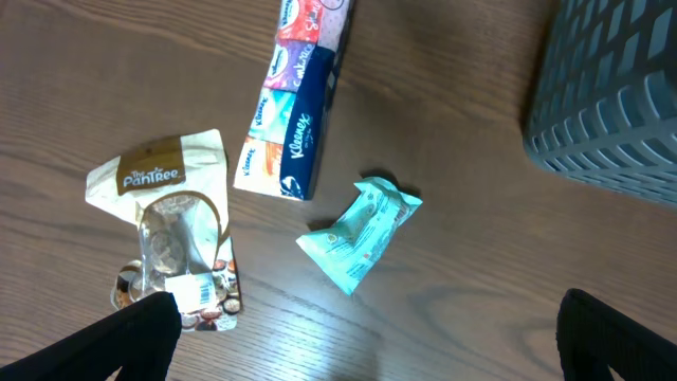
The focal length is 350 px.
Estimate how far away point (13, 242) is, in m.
0.407
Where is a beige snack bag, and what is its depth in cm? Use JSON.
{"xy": [159, 186], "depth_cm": 36.1}
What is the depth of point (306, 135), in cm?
34.3
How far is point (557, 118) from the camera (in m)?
0.289
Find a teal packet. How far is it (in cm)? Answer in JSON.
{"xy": [346, 247], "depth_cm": 34.8}
